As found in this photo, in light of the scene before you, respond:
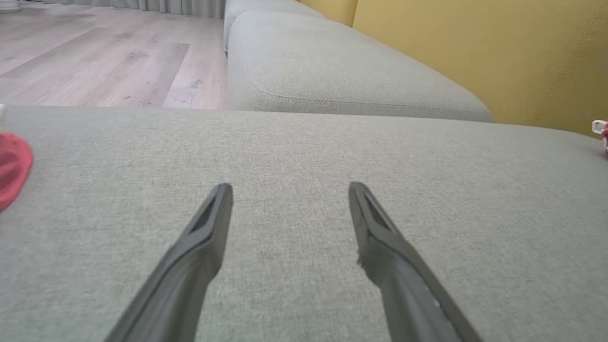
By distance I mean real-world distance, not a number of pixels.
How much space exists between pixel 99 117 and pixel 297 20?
40.08 inches

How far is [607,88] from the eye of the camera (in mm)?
596

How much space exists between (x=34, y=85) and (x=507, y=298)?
5.338 ft

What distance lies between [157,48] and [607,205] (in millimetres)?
2156

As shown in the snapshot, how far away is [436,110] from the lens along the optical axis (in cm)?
59.9

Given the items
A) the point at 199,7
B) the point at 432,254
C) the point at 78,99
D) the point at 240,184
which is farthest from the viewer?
the point at 199,7

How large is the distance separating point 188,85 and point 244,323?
145.5cm

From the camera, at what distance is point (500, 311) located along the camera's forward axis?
0.155 m

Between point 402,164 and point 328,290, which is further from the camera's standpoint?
point 402,164

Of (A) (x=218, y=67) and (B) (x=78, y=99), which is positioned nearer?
(B) (x=78, y=99)

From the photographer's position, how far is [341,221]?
0.619 feet

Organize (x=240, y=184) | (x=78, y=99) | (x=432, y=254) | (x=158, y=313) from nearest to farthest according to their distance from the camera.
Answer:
1. (x=158, y=313)
2. (x=432, y=254)
3. (x=240, y=184)
4. (x=78, y=99)

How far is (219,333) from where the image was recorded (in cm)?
12.3

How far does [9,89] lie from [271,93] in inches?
49.88

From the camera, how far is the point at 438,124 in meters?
0.400

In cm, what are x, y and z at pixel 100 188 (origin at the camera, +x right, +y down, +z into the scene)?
(-13.1, 1.1, 18.0)

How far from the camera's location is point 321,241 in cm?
17.3

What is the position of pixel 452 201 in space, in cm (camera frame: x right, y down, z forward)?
(11.2, 2.3, 22.7)

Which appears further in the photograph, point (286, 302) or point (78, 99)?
point (78, 99)

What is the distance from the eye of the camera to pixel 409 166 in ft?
0.864

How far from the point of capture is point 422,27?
972 millimetres

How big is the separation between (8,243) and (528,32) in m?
0.874

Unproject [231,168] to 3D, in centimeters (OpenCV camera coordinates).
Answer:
(-5.5, -0.2, 22.0)
